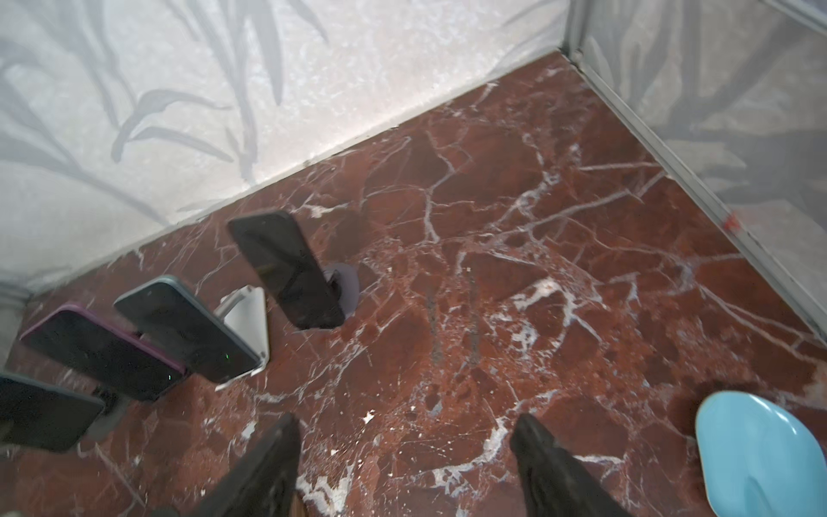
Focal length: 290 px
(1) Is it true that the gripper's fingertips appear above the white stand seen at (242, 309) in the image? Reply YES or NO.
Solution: NO
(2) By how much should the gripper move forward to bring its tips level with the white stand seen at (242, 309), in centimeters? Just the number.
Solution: 28.9
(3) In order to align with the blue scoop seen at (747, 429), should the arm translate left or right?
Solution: right
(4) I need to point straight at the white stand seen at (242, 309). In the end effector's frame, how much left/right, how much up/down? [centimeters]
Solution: left: 22.8, then down: 16.2
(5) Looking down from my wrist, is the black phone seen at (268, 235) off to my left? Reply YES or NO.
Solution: YES
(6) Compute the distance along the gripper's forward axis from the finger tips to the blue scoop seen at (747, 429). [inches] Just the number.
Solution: 3.1
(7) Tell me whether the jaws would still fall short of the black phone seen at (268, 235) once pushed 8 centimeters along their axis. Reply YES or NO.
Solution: YES
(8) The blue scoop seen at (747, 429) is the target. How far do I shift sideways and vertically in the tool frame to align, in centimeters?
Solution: right: 26.5, then down: 11.9
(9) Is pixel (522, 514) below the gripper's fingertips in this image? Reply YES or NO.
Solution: YES
